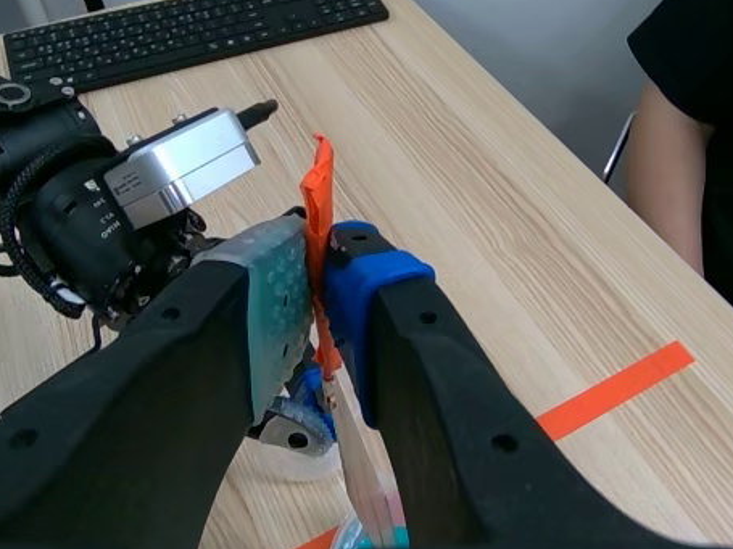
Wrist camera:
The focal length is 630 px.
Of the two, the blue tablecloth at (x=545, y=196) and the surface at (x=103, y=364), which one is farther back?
Not in the image.

